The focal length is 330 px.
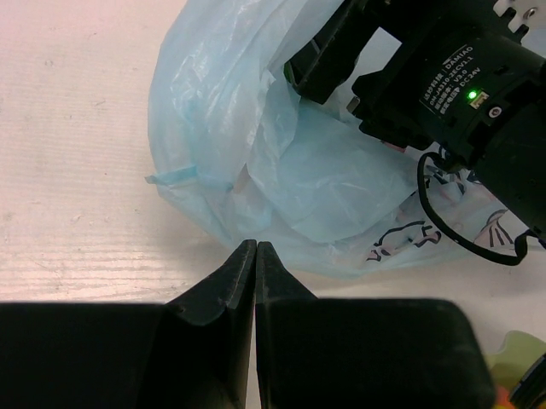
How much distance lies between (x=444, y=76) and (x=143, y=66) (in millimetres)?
215

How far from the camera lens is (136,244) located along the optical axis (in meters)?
0.219

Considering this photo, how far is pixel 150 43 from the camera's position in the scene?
26.9 cm

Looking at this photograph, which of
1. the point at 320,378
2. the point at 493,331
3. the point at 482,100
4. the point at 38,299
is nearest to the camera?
the point at 320,378

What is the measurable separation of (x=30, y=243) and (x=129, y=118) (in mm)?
107

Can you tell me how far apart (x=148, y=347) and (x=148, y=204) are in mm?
211

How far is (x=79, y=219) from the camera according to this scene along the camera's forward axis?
0.212 metres

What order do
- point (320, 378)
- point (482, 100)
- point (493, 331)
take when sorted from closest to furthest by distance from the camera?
point (320, 378)
point (482, 100)
point (493, 331)

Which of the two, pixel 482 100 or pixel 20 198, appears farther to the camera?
pixel 20 198

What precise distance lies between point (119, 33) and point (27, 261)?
18.5 cm

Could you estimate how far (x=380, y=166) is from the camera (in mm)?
233

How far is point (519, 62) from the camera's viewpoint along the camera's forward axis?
140 mm

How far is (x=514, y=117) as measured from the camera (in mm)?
136

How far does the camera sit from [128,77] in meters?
0.253

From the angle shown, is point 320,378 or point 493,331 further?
point 493,331

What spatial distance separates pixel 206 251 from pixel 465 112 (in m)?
0.172

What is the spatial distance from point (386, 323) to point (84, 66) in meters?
0.284

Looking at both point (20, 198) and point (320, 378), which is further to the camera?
point (20, 198)

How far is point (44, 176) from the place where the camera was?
0.699 feet

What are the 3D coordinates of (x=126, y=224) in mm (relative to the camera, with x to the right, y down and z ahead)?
(-95, 10, 221)

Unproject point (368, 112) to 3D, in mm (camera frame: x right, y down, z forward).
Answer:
(56, -55, 189)

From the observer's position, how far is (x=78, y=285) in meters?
0.200

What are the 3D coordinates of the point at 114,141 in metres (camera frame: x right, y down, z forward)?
(-0.110, -0.049, 0.235)
